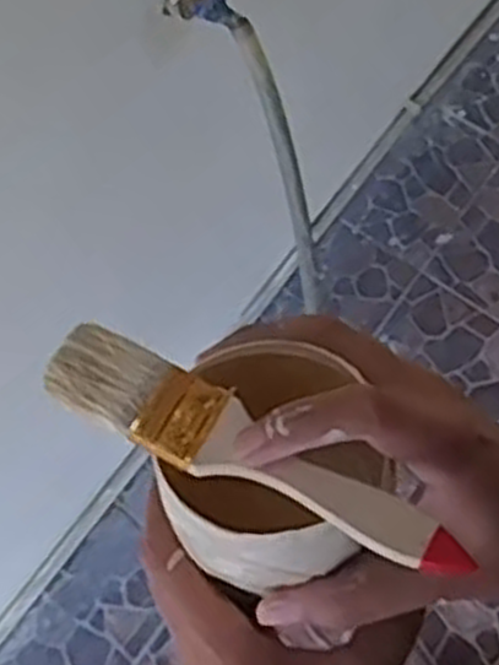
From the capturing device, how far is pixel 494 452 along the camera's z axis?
36.7 centimetres

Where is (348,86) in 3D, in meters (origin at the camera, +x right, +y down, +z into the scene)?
(0.167, -0.414, 1.576)

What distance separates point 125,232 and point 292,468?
135.3 centimetres

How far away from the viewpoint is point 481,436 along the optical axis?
364mm

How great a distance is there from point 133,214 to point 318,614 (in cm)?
132.2

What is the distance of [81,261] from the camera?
1672mm

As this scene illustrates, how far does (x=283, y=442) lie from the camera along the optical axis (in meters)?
0.337

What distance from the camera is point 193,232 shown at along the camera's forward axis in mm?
1645

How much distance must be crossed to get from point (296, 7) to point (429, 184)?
15.84 inches

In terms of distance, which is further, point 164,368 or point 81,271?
point 81,271

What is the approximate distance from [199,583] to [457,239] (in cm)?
132.5

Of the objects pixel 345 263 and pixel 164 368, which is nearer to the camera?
pixel 164 368

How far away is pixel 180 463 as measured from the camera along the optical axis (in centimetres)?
34.7

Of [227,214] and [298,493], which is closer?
[298,493]

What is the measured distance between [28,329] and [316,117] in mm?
614

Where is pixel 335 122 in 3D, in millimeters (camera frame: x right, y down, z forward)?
(148, -362, 1617)

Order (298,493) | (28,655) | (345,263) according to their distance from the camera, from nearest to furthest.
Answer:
(298,493) → (28,655) → (345,263)

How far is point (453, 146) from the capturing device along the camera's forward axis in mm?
1705

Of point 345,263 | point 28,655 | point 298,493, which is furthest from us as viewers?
point 345,263

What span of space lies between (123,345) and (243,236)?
1277 millimetres

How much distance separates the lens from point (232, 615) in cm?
40.6

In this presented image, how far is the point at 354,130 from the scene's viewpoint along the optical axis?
162.9 centimetres

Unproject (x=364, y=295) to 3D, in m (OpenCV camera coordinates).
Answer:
(0.197, -0.067, 1.645)
